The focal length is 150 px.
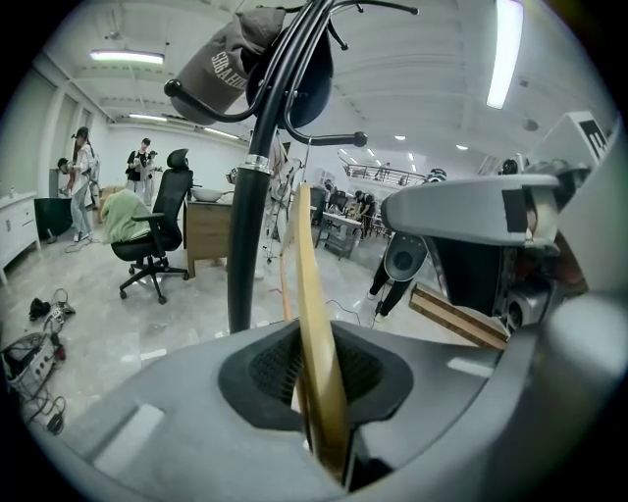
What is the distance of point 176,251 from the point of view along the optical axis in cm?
156.5

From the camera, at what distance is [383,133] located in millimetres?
2713

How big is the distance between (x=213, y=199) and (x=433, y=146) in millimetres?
4152

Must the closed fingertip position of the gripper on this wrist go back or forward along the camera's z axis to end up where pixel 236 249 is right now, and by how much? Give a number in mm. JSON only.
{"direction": "forward", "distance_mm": 111}

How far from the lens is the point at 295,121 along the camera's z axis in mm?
203

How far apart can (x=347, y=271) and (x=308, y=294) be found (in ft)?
8.38

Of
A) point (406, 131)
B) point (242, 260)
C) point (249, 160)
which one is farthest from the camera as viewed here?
point (406, 131)

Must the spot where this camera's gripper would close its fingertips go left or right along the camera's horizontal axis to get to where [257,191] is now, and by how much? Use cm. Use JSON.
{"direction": "left", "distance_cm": 9.0}

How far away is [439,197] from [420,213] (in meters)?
0.01

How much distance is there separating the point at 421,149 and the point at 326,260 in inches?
136.88

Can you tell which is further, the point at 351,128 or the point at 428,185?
the point at 351,128

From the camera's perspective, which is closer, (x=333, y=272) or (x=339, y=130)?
(x=333, y=272)

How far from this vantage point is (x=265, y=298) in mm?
1371

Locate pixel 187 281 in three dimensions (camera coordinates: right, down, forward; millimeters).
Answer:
(-1277, 327, 1220)

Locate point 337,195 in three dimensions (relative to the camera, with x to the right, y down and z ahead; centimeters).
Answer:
(68.6, -162.1, 424.9)

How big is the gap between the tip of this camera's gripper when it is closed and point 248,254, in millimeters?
172

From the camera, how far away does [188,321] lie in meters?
0.85

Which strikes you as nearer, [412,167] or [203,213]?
[203,213]

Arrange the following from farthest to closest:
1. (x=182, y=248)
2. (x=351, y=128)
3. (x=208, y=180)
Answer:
(x=208, y=180), (x=351, y=128), (x=182, y=248)

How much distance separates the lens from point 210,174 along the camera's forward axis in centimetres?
388.6

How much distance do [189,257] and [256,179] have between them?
59.05 inches

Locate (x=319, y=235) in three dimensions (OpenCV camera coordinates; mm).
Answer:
(119, -311, 3278)

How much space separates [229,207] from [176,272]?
0.86 m

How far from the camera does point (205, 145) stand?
3483mm

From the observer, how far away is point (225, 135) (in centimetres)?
366.7

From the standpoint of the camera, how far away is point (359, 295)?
187.6 centimetres

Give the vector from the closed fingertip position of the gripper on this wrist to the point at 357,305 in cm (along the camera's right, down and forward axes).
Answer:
(50.9, 60.9, 155.0)
